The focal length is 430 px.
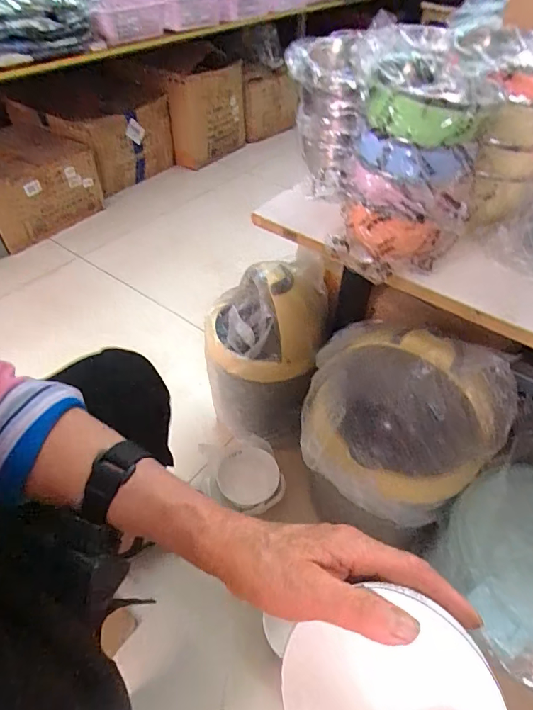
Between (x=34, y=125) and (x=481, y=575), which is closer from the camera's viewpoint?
(x=481, y=575)

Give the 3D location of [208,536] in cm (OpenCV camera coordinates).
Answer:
(-3.6, 11.1, 26.0)

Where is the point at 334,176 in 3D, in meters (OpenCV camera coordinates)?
(0.075, -0.197, 0.472)

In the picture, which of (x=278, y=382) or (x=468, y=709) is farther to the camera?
(x=278, y=382)

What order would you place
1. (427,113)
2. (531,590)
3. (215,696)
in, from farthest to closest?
(215,696) → (531,590) → (427,113)

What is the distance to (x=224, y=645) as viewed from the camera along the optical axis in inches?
26.02

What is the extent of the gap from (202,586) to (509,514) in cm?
48.0

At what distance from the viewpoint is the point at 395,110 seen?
38.3 centimetres

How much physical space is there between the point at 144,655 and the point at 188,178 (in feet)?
5.35

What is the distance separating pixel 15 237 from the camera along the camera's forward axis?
1332 mm

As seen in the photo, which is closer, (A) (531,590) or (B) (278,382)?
(A) (531,590)

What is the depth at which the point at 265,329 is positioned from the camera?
0.68m

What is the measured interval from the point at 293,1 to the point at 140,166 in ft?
2.90

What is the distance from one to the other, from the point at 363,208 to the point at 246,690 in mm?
684

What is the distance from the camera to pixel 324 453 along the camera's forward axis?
591 millimetres

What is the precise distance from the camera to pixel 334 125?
521 mm

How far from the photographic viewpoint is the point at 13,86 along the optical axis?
1.46 metres

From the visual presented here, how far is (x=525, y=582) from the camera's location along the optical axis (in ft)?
1.58

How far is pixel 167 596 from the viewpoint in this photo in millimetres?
698

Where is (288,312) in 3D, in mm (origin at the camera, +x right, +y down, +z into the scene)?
(36, -70, 697)

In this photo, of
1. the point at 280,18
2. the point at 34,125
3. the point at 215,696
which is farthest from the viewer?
the point at 280,18

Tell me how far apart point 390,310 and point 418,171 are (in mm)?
347

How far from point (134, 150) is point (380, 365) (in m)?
1.58
